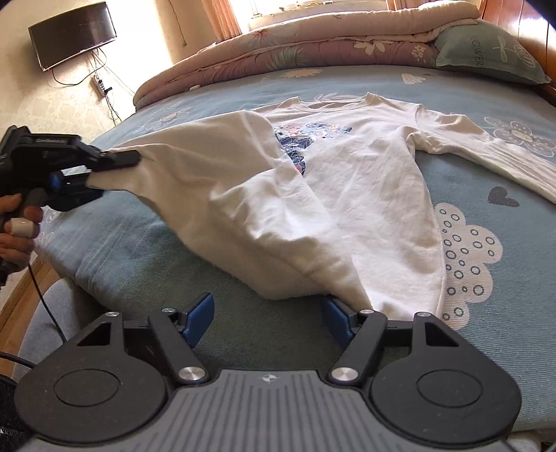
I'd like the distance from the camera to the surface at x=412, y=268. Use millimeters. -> around 177 mm
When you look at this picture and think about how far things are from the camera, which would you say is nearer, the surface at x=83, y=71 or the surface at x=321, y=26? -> the surface at x=321, y=26
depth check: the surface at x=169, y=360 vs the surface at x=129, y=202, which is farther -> the surface at x=129, y=202
